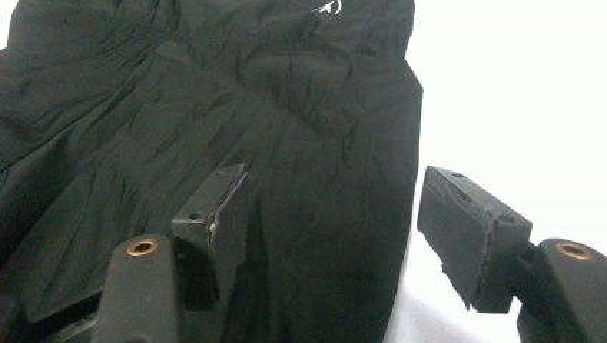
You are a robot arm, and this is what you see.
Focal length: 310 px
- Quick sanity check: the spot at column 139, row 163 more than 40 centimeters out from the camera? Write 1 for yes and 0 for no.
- 0
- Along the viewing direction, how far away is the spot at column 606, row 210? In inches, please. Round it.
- 6 inches
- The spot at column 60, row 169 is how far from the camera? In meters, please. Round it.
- 0.20 meters
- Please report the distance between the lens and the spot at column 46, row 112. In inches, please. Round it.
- 9 inches
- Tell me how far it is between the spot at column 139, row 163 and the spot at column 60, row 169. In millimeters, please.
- 53 millimeters
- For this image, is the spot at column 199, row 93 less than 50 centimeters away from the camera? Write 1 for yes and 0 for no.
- 1
